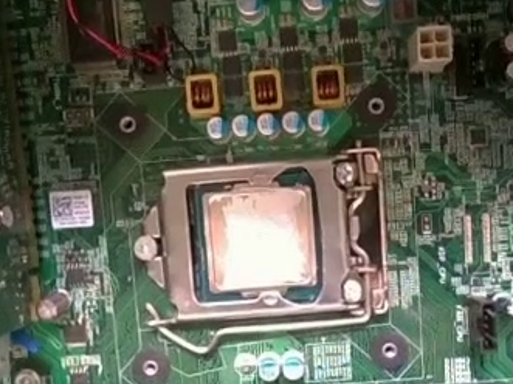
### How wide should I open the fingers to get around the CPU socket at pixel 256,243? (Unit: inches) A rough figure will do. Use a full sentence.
The physical width of the CPU socket at pixel 256,243 comes out to 2 in.

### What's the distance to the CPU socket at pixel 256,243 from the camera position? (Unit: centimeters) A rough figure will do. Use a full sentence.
From the viewpoint of this photo, the CPU socket at pixel 256,243 is 18 cm away.

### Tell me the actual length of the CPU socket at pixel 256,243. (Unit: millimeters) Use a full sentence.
A ruler laid along the CPU socket at pixel 256,243 would read about 73 mm.

